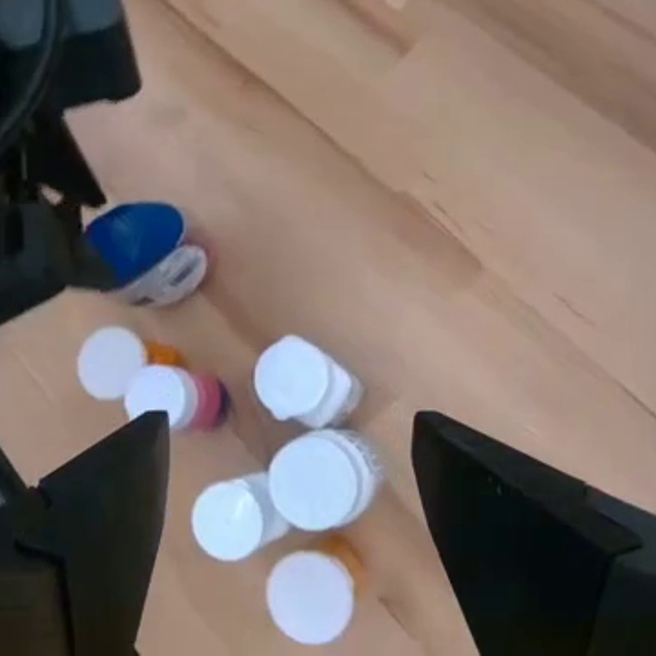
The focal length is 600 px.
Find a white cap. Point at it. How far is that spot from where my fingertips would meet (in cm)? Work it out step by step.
Where the fingertips would meet: pixel (300, 434), depth ≈ 10.9 cm
White cap: pixel (308, 584), depth ≈ 30.0 cm
Ahead = object depth − fingertip depth = 30.0 − 10.9 = 19.1 cm
Right of the fingertips ≈ 2.3 cm
Down from the fingertips ≈ 10.9 cm
Straight-line distance = √(ahead² + right² + down²) = √(19.1² + 2.3² + 10.9²) = 22.1 cm
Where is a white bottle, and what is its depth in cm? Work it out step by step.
Location: (308, 390)
Edges: (278, 418), (329, 355)
Span in pixels = √((329 − 278)² + (418 − 355)²) = 81 px
True span ≈ 4.1 cm
Distance from the camera = focal length × true span / span in pixels = 600 × 4.1 / 81 = 30.4 cm
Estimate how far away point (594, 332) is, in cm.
33.6
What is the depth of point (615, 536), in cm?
6.2
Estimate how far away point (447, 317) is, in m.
0.36
